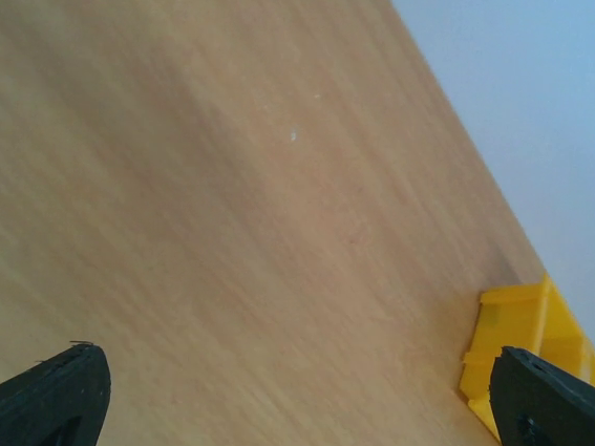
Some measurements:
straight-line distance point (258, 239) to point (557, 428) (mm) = 254
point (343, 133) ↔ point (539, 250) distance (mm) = 454
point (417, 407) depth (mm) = 388
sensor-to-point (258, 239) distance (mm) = 313
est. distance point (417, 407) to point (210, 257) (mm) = 253
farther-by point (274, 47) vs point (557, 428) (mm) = 302
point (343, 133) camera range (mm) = 409
